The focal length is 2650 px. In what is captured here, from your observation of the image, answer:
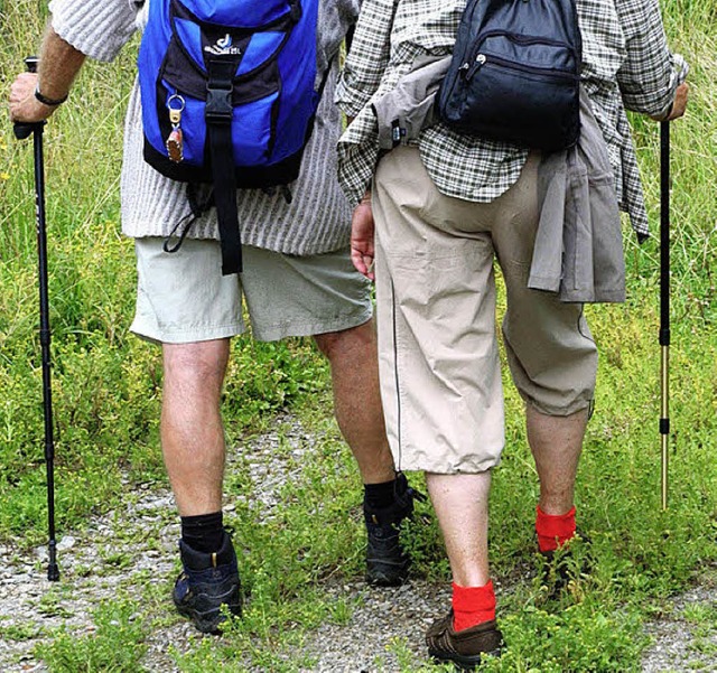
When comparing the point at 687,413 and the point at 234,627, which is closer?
the point at 234,627

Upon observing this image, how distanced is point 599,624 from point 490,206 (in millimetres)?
1180

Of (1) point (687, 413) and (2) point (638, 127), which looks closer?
(1) point (687, 413)

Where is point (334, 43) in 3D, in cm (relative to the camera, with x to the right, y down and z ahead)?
(-7, -80, 721)

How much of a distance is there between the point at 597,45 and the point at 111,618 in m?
2.22

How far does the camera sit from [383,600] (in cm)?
787

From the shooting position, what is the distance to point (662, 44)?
661cm

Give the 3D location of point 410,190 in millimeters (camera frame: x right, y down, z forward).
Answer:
(126, -352, 6410)

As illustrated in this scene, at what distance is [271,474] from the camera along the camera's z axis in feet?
33.1

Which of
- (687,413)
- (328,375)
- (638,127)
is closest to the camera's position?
(687,413)

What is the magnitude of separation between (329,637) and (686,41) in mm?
8086

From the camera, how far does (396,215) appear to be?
6516 millimetres

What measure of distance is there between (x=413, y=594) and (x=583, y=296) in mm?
1839

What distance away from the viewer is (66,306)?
1201cm

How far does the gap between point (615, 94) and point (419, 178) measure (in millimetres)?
572

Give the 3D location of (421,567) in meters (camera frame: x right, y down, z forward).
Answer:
(0.19, 0.70, 8.09)

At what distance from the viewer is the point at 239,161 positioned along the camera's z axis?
6.71 metres

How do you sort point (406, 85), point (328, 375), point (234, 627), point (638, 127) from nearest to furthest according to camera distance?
point (406, 85) → point (234, 627) → point (328, 375) → point (638, 127)

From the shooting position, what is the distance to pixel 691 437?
9453mm

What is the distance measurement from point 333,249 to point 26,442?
9.51 feet

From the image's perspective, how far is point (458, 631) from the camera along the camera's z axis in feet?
22.1

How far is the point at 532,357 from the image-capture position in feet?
23.0

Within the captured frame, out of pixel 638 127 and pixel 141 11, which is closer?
pixel 141 11
